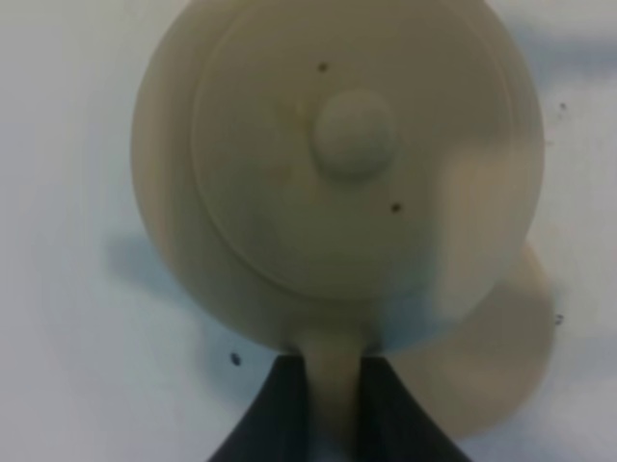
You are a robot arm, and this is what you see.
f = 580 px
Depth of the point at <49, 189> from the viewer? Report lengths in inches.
Roughly 11.9 in.
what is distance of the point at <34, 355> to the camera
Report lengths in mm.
342 mm from the camera.
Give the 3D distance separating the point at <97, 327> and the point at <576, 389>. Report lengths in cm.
23.3 cm or so.
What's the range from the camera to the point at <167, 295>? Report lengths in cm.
Roughly 28.8 cm.
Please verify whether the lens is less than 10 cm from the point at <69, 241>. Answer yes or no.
No.
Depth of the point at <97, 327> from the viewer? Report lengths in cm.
Its depth is about 31.7 cm.
